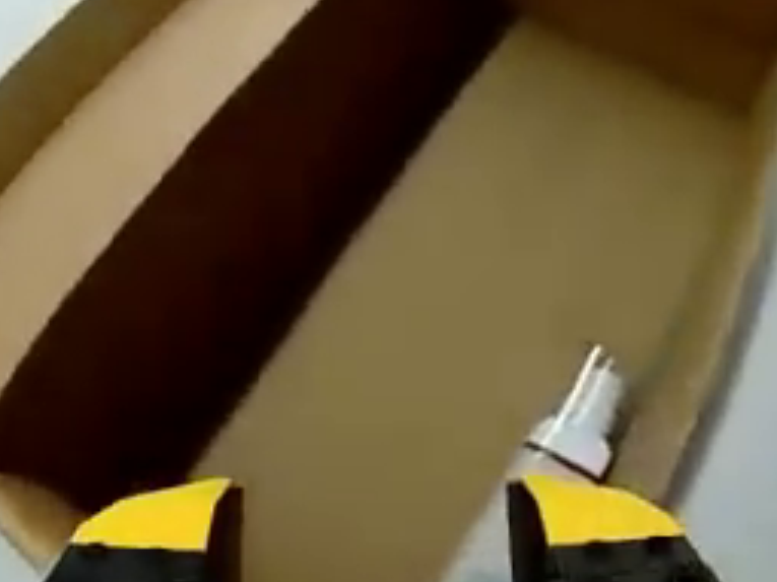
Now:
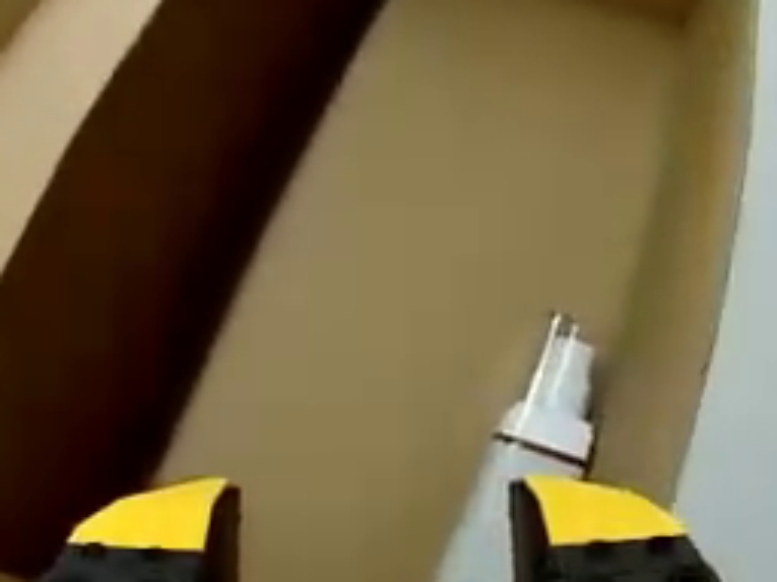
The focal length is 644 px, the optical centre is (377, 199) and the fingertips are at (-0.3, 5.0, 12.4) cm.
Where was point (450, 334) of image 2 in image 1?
[500, 352]
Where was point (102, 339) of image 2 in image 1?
[190, 309]
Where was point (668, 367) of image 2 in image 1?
[688, 402]
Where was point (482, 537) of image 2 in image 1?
[495, 533]
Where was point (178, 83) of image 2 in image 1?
[295, 100]
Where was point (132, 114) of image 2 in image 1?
[253, 119]
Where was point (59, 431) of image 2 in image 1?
[136, 381]
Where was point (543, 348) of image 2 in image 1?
[580, 373]
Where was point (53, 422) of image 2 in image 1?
[133, 371]
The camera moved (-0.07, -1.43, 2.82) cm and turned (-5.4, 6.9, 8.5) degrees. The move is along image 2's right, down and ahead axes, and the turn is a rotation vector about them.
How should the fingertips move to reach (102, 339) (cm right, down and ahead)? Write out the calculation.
Same point in image 1: (190, 309)
Lens distortion: too large to triangulate
Depth by eye: about 17.5 cm
Right of the camera: about -8.2 cm
Down from the camera: about 4.2 cm
Offset = (right, down, depth) - fingertips = (-8.2, 4.2, 17.5) - (-0.3, 5.0, 12.4) = (-7.9, -0.8, 5.1) cm
Between the fingers? no
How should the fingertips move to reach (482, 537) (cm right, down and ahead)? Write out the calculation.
Same point in image 1: (495, 533)
Lens distortion: large, but it has little effect on this depth
With the camera's turn undone = (495, 533) rotated by (5.4, -6.9, -8.5) degrees = (454, 440)
Disparity in y = 440 - 537 = -97 px
Pixels from centre = 440 - 199 = 241 px
Depth = (focal length * move down - pixels from centre * move ahead) / disparity = (644 * (-1.43) - 241 * 2.82) / (-97) = (-920.92 - 679.62) / (-97) = -1600.54 / (-97) = 16.5 cm
Right of the camera: about 3.0 cm
Down from the camera: about 9.7 cm
Offset = (right, down, depth) - fingertips = (3.0, 9.7, 16.5) - (-0.3, 5.0, 12.4) = (3.3, 4.7, 4.1) cm
Between the fingers? no
